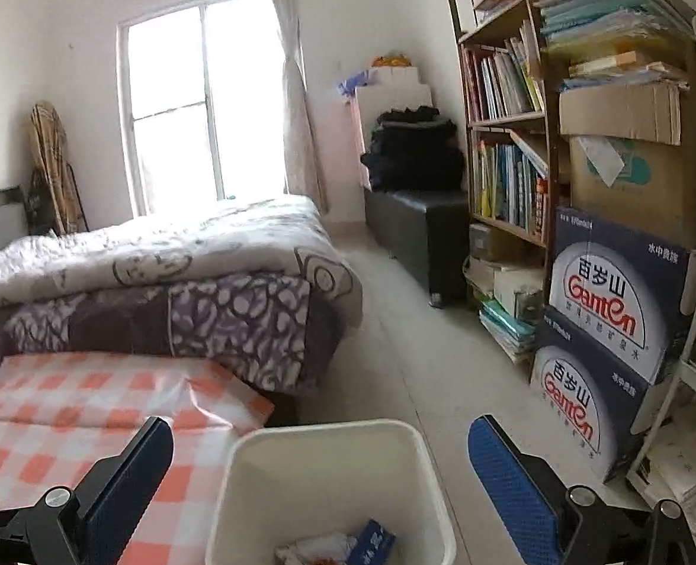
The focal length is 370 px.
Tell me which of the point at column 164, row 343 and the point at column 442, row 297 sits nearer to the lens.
the point at column 164, row 343

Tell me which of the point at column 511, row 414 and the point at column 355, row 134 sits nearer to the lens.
the point at column 511, row 414

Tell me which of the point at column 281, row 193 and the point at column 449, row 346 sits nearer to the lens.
the point at column 449, row 346

